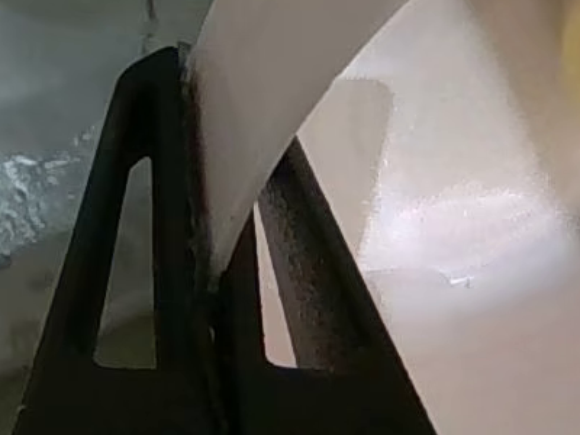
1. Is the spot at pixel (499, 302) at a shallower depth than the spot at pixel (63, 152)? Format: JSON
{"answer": true}
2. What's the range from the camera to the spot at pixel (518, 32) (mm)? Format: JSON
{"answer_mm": 179}
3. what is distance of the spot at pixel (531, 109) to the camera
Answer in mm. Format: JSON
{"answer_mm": 188}
